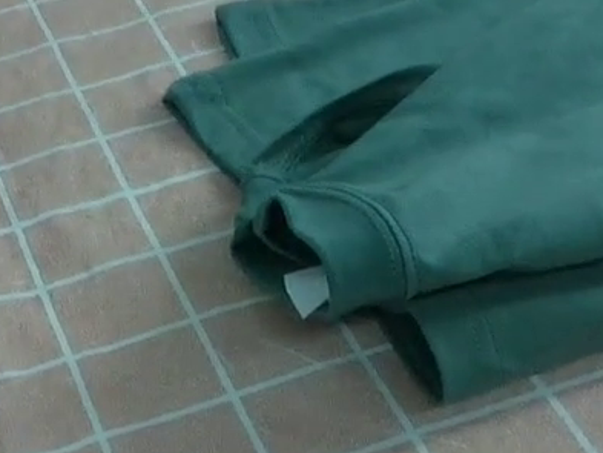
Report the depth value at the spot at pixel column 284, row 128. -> Estimated at 57 centimeters.
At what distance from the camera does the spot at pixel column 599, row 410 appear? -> I'd say 47 centimeters.
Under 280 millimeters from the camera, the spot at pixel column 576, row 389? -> nope
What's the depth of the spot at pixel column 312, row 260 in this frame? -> 47 centimeters, roughly.
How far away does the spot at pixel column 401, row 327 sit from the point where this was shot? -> 48 centimeters, roughly.
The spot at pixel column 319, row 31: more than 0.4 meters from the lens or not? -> yep
